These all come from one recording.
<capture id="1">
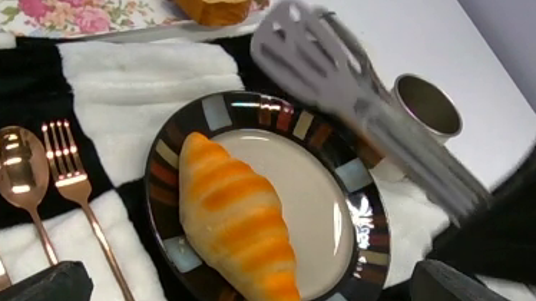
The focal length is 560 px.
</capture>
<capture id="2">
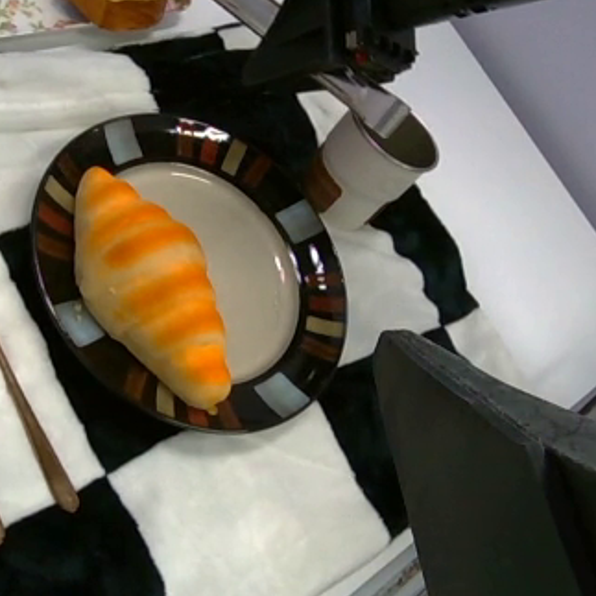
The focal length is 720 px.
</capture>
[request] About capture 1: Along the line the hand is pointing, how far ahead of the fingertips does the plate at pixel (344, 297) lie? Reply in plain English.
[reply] Looks like 15.0 cm.
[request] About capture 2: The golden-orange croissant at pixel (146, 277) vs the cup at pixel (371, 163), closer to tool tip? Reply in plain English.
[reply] The golden-orange croissant is nearer.
